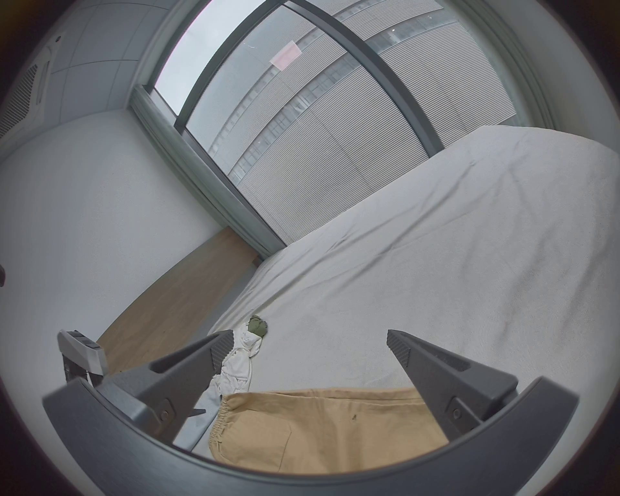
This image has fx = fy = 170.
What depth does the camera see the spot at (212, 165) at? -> 126.4 centimeters
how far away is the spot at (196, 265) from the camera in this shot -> 105.7 centimeters
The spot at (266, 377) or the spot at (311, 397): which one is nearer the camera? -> The spot at (311, 397)
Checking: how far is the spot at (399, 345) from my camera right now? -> 7.5 centimeters
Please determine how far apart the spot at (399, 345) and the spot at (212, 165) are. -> 169.2 centimeters
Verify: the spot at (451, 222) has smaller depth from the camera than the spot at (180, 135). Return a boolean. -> True
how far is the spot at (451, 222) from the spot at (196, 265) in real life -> 137.6 centimeters
